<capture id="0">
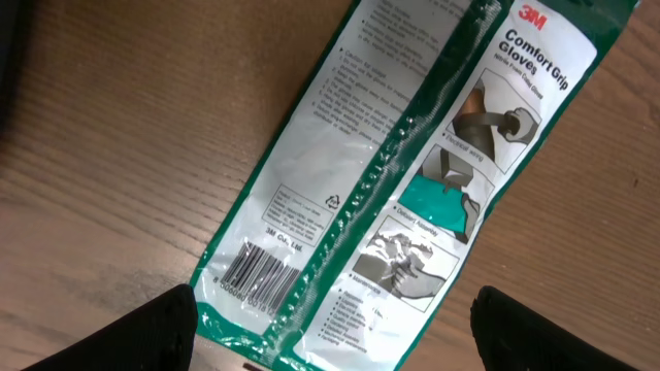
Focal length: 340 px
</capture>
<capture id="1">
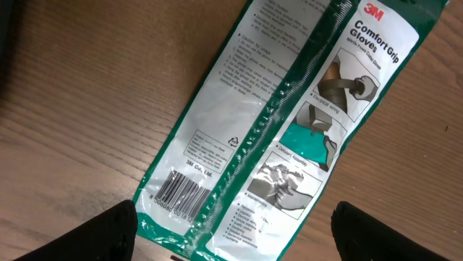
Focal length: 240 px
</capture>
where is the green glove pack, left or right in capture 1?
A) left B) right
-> B) right
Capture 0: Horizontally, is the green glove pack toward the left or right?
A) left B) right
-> B) right
